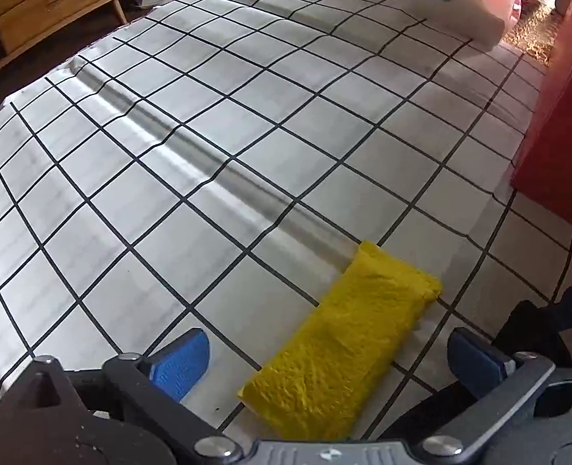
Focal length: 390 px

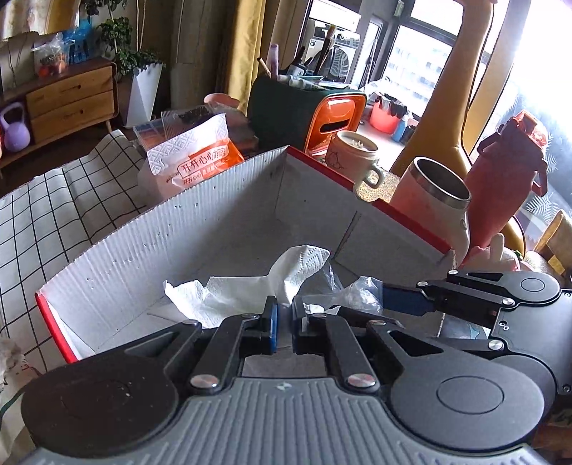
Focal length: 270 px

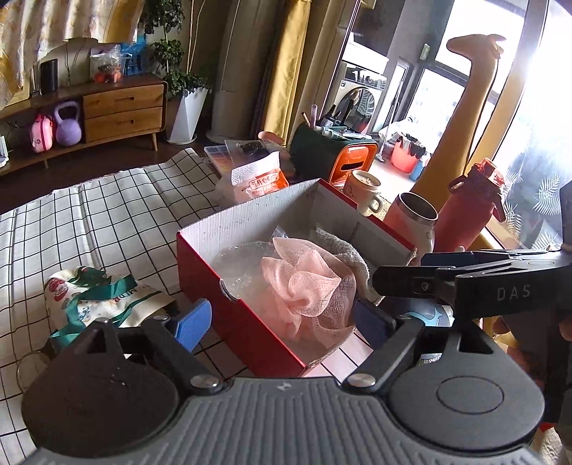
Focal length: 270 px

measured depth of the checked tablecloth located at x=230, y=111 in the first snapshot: 229 millimeters.
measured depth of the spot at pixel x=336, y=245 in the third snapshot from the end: 178 millimeters.
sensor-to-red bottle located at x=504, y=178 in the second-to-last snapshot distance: 256 millimeters.
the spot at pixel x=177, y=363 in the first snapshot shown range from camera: 115 millimeters.
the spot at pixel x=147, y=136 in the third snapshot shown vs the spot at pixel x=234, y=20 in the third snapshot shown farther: The spot at pixel x=147, y=136 in the third snapshot shown.
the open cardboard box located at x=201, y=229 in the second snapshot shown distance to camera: 231 millimeters.
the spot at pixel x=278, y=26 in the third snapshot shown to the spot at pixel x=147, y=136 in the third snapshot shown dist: 1108 millimeters.
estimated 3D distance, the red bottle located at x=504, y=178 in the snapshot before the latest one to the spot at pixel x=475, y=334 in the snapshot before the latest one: 204 millimeters.
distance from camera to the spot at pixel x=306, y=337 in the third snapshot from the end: 141 millimeters.
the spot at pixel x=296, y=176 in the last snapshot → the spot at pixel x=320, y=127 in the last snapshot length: 132 millimeters.
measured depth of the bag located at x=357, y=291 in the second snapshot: 158 millimeters.
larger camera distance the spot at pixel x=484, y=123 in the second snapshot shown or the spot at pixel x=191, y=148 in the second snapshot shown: The spot at pixel x=484, y=123 in the second snapshot shown.
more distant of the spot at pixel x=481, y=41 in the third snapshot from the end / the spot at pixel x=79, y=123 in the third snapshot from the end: The spot at pixel x=481, y=41 in the third snapshot from the end.
